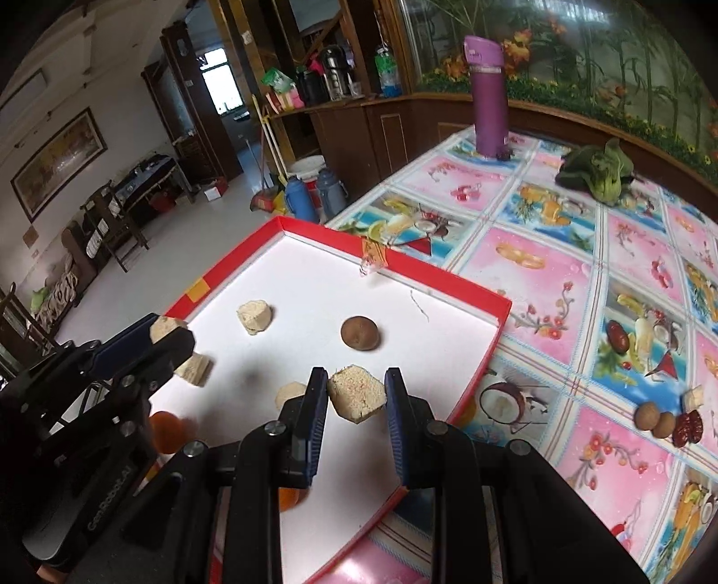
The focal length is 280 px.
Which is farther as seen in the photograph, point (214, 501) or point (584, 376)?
point (584, 376)

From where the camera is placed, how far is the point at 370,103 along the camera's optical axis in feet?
3.609

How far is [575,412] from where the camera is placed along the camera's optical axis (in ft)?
0.437

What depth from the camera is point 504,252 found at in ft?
0.793

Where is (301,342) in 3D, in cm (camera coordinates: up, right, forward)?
(-3.0, -4.2, 20.9)

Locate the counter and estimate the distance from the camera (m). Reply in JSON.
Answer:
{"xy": [560, 269], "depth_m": 0.211}

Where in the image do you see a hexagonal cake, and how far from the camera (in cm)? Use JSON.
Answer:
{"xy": [356, 392], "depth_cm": 11.1}

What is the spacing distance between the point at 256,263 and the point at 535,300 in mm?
280

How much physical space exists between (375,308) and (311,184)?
1610 mm

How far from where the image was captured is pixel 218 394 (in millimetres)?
190

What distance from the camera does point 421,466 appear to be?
0.067 metres

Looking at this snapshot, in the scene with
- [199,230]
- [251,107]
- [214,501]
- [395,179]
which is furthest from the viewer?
[199,230]

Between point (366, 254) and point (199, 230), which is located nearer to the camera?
point (366, 254)

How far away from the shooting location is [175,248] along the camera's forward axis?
2.154 meters

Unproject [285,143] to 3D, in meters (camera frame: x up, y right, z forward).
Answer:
(1.175, -0.516, 1.740)

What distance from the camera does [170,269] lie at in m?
1.923

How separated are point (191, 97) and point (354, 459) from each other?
12.265 ft

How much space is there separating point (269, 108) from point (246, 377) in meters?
1.979

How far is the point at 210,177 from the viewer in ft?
10.138
